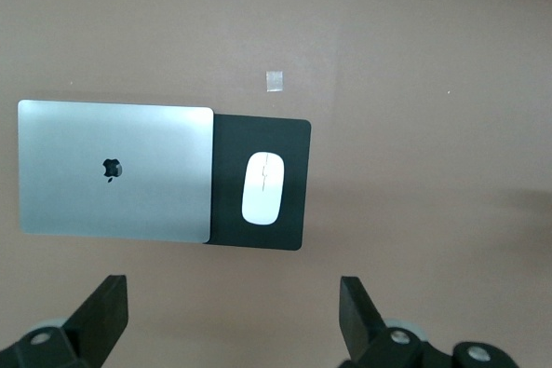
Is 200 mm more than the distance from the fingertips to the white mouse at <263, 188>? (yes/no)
no
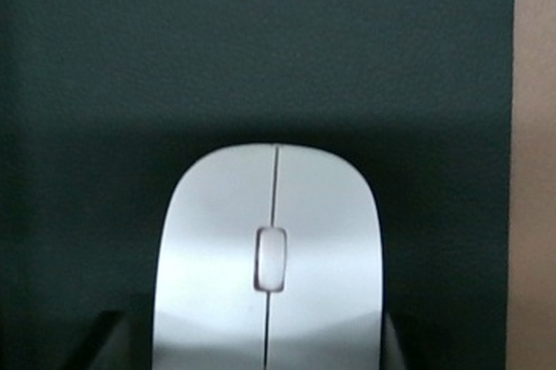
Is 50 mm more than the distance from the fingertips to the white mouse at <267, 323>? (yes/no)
yes
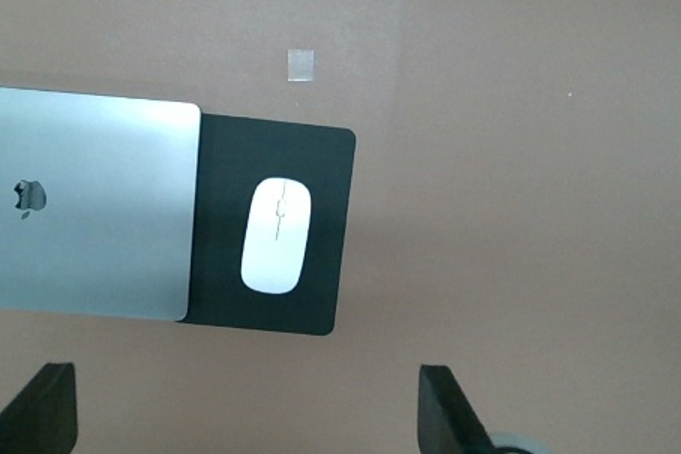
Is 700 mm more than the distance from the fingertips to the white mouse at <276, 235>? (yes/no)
yes
